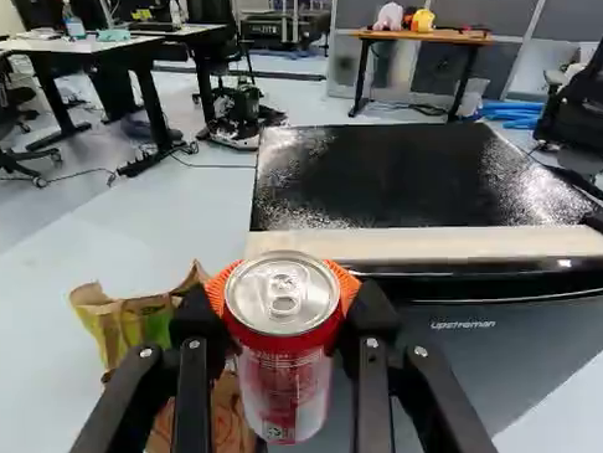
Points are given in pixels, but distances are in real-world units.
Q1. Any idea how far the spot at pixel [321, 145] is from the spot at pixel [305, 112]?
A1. 2.63 m

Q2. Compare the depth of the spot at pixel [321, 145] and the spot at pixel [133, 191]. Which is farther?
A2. The spot at pixel [133, 191]

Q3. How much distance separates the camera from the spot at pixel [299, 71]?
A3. 4.20 m

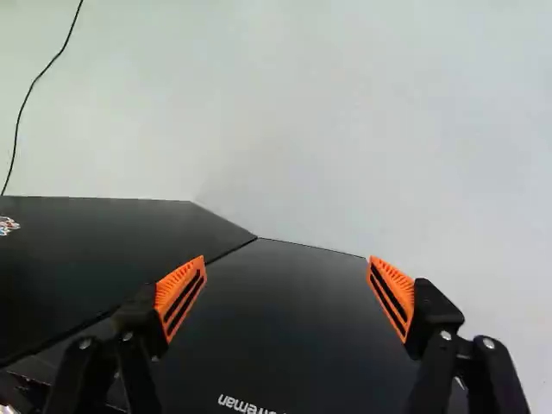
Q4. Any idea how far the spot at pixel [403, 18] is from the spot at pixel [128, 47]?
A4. 1.32 m

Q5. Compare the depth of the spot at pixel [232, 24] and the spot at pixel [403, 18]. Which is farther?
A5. The spot at pixel [232, 24]

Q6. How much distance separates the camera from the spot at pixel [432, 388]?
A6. 0.08 m

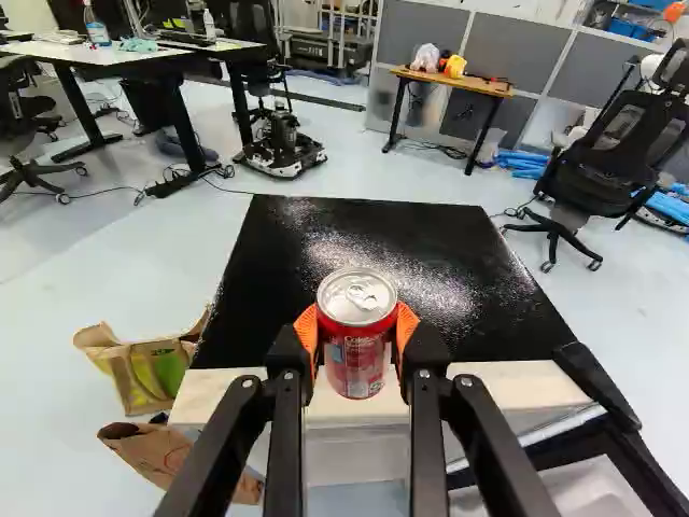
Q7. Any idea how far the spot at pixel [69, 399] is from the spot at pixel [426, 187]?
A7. 2.48 m

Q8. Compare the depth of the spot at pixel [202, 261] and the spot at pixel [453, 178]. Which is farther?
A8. The spot at pixel [453, 178]

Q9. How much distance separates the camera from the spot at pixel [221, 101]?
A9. 3.31 m

